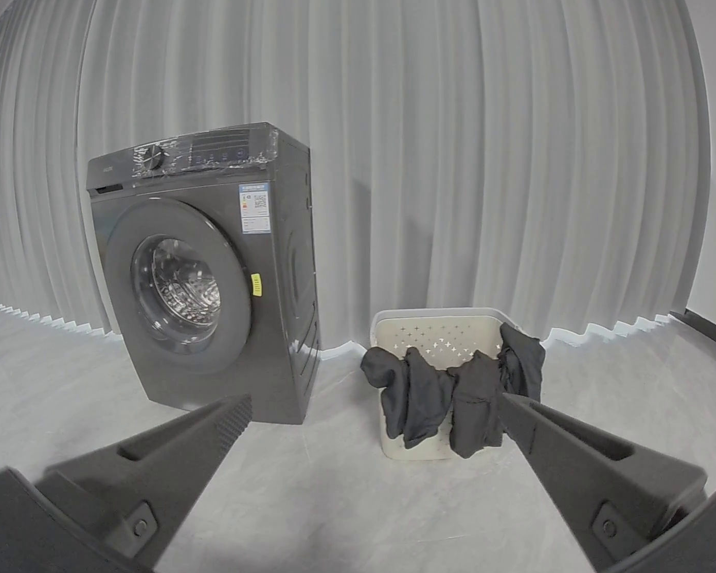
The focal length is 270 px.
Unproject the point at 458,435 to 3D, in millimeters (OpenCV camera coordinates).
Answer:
(210, 321, 514)

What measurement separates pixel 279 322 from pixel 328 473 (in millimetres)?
427

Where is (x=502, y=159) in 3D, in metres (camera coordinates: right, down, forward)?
(0.550, -0.475, 0.869)

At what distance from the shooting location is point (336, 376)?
3.393ft

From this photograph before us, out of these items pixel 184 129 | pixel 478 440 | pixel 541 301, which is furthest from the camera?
pixel 541 301

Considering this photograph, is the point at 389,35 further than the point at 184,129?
No

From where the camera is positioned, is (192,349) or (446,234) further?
(446,234)

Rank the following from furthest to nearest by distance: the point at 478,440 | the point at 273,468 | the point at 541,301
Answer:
the point at 541,301 → the point at 273,468 → the point at 478,440

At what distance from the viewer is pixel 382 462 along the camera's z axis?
669 mm

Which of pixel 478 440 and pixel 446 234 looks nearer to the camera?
pixel 478 440

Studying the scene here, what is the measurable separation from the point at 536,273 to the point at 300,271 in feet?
3.178

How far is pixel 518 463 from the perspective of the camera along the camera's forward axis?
1.973ft

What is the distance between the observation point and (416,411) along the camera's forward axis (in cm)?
50.2

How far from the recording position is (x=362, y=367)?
57.7 centimetres

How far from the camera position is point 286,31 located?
73.0 cm

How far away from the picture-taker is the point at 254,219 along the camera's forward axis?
557 mm

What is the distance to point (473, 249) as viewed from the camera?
978 millimetres

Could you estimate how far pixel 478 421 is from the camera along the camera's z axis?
0.499 metres

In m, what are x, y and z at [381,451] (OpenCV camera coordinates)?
(0.063, 0.472, 0.702)

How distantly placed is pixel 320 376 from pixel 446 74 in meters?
1.213

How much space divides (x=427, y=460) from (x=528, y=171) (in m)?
1.034

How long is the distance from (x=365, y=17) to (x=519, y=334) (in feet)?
3.635

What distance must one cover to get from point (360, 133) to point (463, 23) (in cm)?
59.1
